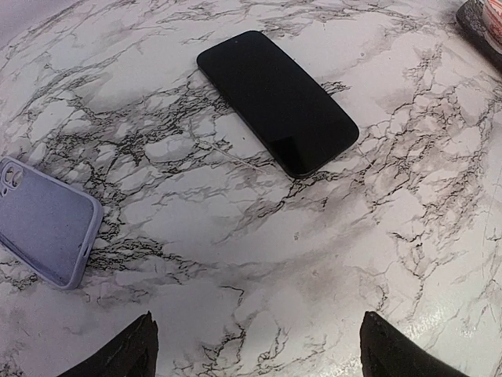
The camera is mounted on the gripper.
- sideways offset of the black phone at (276, 102) from fingertips (m; use signs: + is left): -0.015
- the pale purple case at (43, 220) sideways correction (m; use signs: + is left): 0.178
- Cam view up-or-down from the gripper's centerline for the black phone at (276, 102): up
